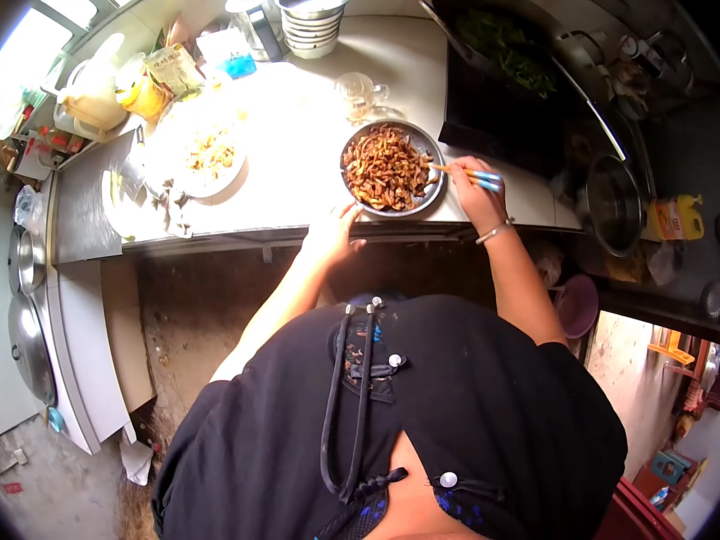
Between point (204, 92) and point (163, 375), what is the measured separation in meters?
1.651

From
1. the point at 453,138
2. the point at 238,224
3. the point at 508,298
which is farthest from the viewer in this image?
the point at 238,224

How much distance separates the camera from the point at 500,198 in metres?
0.343

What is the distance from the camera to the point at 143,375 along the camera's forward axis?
3.939 feet

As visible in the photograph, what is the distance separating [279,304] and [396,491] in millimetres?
289

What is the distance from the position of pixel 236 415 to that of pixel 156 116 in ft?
2.592

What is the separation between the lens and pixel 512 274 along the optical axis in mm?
340

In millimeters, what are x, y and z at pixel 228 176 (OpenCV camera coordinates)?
(-288, -207, 537)

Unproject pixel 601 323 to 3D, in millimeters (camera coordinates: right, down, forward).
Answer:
(1651, 346, 1326)

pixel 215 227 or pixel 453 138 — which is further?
pixel 215 227

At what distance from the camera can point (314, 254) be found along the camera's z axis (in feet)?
1.376

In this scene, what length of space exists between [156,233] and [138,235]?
81 millimetres

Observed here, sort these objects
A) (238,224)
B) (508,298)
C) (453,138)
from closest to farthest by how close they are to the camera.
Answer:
1. (508,298)
2. (453,138)
3. (238,224)

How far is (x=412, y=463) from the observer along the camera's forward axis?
0.144 meters

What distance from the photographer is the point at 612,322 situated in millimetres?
1334

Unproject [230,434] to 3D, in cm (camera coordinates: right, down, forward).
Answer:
(-9.8, 12.4, 16.6)

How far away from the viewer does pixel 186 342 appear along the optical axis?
1.361 metres

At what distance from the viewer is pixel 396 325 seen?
0.267 meters

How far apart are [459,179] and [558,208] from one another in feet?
1.276

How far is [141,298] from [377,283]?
144.9 centimetres

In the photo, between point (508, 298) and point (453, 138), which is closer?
point (508, 298)

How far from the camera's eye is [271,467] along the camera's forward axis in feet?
0.473

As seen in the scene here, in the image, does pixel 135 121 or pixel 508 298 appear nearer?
pixel 508 298
